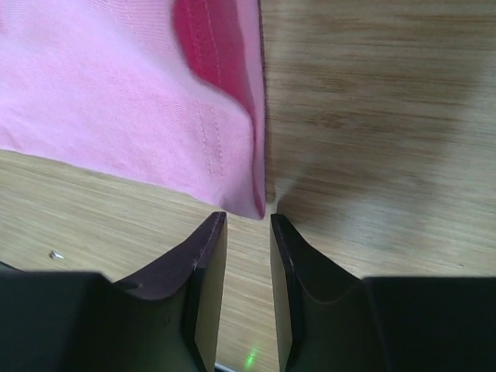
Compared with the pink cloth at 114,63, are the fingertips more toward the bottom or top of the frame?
The fingertips are closer to the bottom edge than the pink cloth at 114,63.

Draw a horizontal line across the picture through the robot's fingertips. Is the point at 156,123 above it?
Yes.

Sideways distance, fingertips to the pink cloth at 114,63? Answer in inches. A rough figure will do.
About 2 inches to the left.

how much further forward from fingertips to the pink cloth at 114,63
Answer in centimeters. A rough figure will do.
Close to 3 centimeters.

